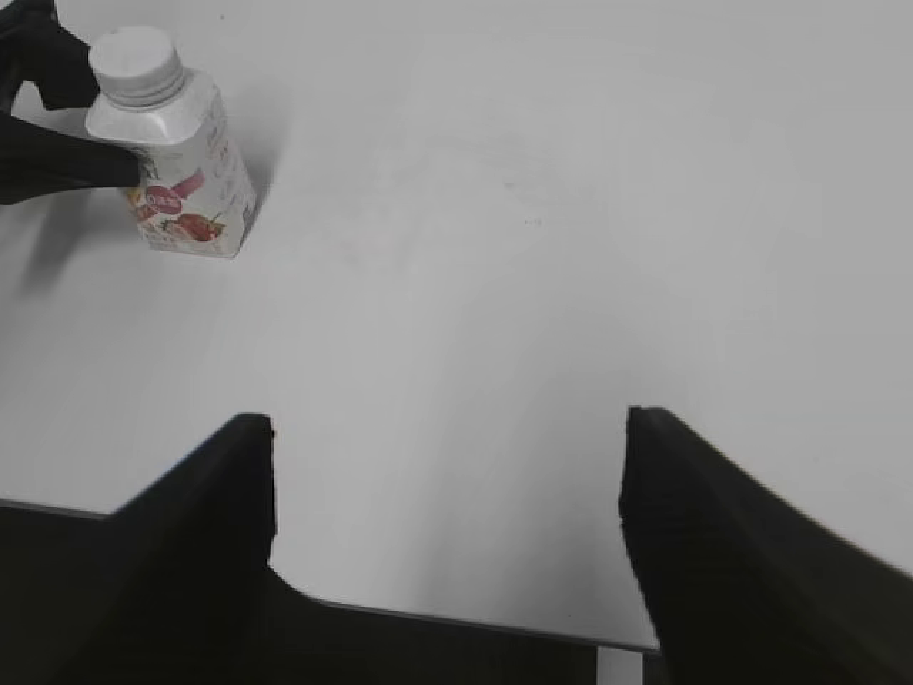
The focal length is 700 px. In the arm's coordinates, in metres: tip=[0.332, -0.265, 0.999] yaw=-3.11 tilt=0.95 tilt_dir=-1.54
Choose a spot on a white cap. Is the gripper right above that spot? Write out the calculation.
White cap: pixel (134, 60)
Spot straight below the gripper: (448, 623)
Error right in the picture: about -0.146 m
Error up in the picture: about 0.236 m
Picture right, in the arm's axes = (cos(yaw), sin(yaw)) = (cos(-3.11), sin(-3.11)) = (-1.000, -0.032)
Picture up, in the arm's axes = (-sin(yaw), cos(yaw)) = (0.032, -1.000)
Move = error right * picture right + error up * picture up = -0.146 * (-1.000, -0.032) + 0.236 * (0.032, -1.000) = (0.154, -0.231) m
Goal = tip + move = (0.332, -0.265) + (0.154, -0.231) = (0.486, -0.496) m
Length of the move = sqrt(0.154^2 + (-0.231)^2) = 0.278 m
Lined up (within 0.02 m)? 0.278 >= 0.02, so no
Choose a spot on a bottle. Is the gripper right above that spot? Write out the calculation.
Bottle: pixel (157, 107)
Spot straight below the gripper: (448, 623)
Error right in the picture: about -0.139 m
Error up in the picture: about 0.224 m
Picture right, in the arm's axes = (cos(yaw), sin(yaw)) = (cos(-3.11), sin(-3.11)) = (-1.000, -0.032)
Picture up, in the arm's axes = (-sin(yaw), cos(yaw)) = (0.032, -1.000)
Move = error right * picture right + error up * picture up = -0.139 * (-1.000, -0.032) + 0.224 * (0.032, -1.000) = (0.146, -0.220) m
Goal = tip + move = (0.332, -0.265) + (0.146, -0.220) = (0.478, -0.485) m
Length of the move = sqrt(0.146^2 + (-0.220)^2) = 0.264 m
Lined up (within 0.02 m)? 0.264 >= 0.02, so no
